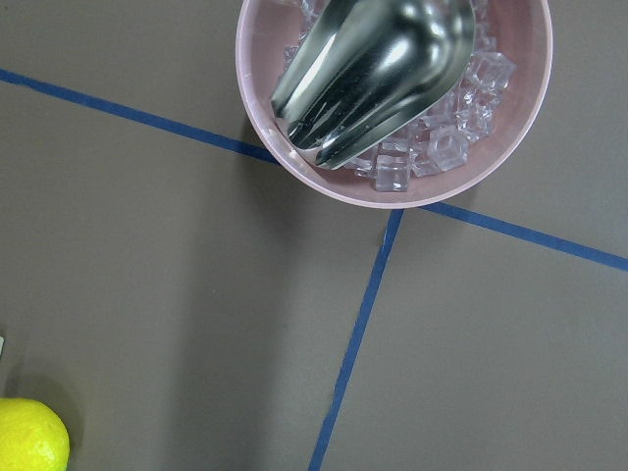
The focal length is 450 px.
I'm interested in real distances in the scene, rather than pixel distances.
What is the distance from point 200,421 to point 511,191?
1.119ft

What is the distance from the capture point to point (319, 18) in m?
0.306

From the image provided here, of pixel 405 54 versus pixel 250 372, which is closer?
pixel 405 54

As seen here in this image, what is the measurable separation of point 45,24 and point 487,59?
375mm

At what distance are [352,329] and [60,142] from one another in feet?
1.015

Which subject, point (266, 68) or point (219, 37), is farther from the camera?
point (219, 37)

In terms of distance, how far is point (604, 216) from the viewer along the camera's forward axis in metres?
0.379

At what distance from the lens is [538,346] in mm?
389

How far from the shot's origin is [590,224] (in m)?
0.380

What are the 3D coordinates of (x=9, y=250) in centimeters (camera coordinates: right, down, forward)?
(-28.1, 1.5, 41.5)

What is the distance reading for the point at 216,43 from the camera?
15.41 inches

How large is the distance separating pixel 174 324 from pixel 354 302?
0.537 feet

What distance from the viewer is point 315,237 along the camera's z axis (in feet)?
1.300

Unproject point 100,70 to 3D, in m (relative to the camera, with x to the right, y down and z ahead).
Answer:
(-0.189, -0.145, 0.399)

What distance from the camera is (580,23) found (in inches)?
14.58

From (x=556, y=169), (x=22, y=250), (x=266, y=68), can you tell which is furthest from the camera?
(x=22, y=250)

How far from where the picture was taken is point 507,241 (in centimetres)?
38.5

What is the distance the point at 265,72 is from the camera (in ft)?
1.097

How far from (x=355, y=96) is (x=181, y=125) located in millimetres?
167

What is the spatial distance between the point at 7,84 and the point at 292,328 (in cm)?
33.7

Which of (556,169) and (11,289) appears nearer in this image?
(556,169)

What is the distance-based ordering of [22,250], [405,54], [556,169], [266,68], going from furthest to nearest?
[22,250] → [556,169] → [266,68] → [405,54]

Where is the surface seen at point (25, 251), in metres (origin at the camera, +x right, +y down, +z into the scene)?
(-0.266, 0.016, 0.414)
